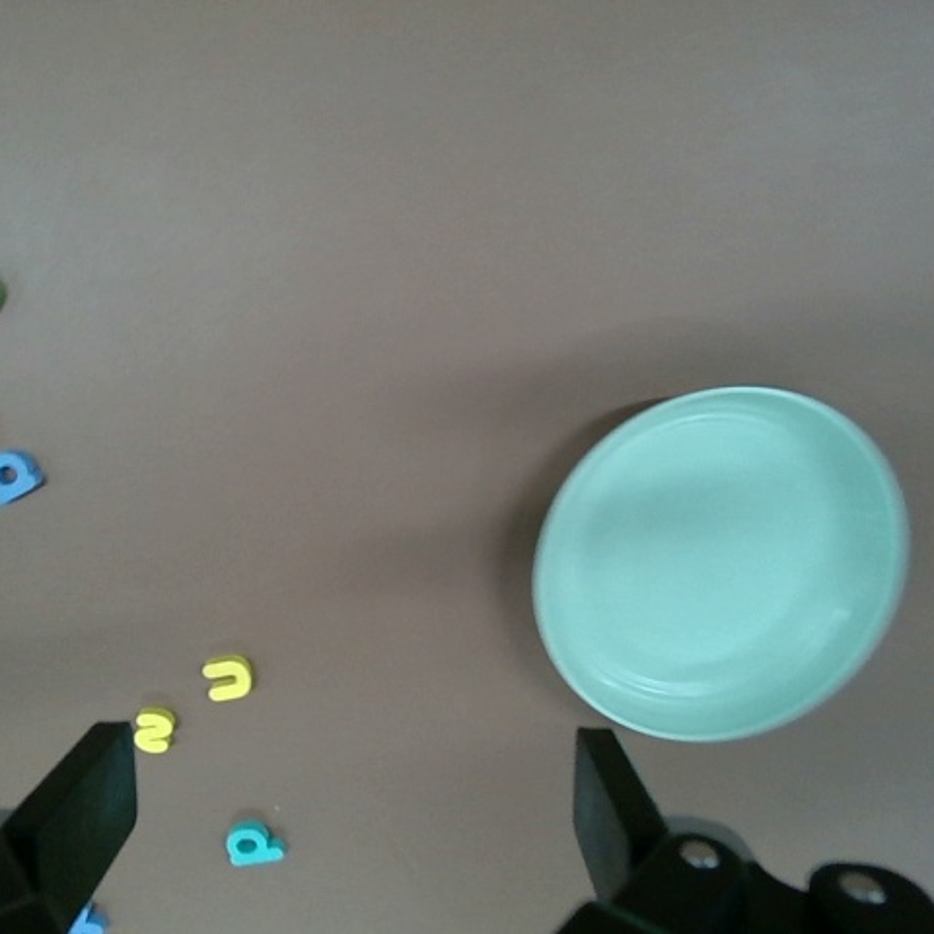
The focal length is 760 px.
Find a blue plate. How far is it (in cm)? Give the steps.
Location: (724, 543)
Edges: (536, 564), (905, 564)
Size in the image = 905 − 536 = 369 px
Actual size ≈ 19.9 cm
Distance = focal length × actual size / size in the image = 760 × 19.9 / 369 = 41.0 cm
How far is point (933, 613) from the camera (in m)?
0.432
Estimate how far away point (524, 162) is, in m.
0.367
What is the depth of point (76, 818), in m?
0.123
